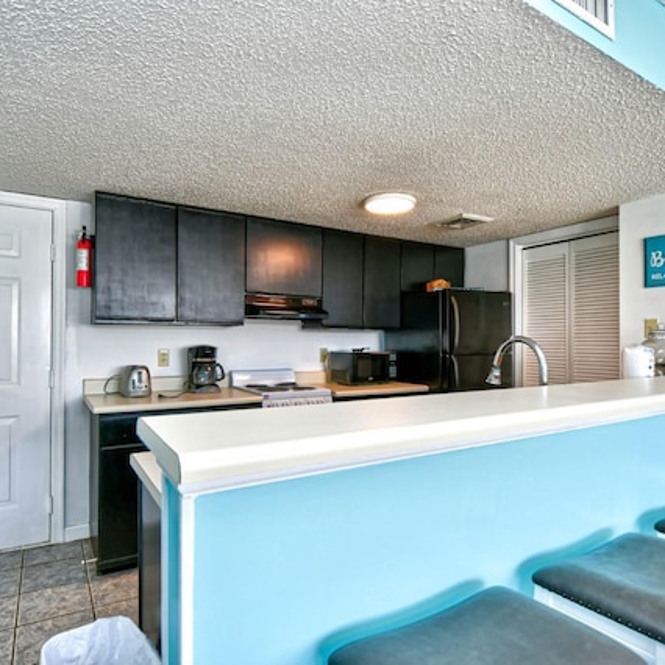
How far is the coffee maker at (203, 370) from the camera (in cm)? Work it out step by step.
Endpoints: (204, 345), (204, 390)
Actual span ~ 31.1 cm
Apparent span = 390 - 345 = 45 px
Focal length ~ 460 px
Depth = focal length * actual span / apparent span = 460 * 31.1 / 45 = 317.9 cm
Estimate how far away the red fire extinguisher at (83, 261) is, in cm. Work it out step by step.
Endpoints: (83, 225), (83, 288)
Actual span ~ 38.6 cm
Apparent span = 288 - 225 = 63 px
Depth = focal length * actual span / apparent span = 460 * 38.6 / 63 = 281.8 cm
